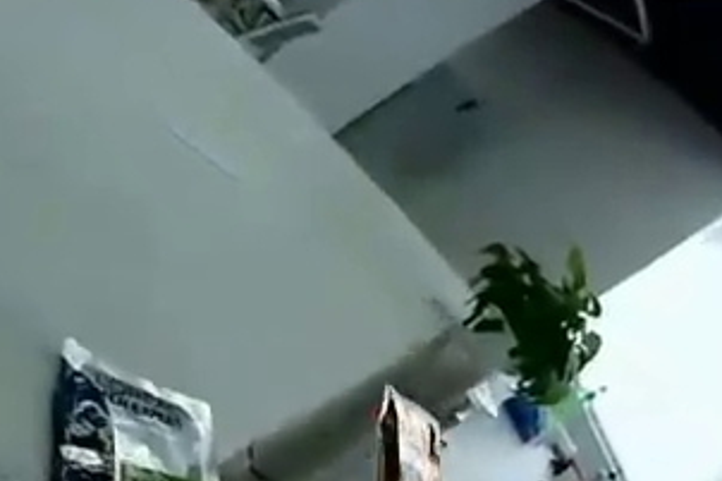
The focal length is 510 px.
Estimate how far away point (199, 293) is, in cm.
40.7
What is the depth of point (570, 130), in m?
2.93
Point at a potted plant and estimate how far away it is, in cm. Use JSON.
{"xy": [543, 314], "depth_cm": 104.8}
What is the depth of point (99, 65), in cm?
44.7
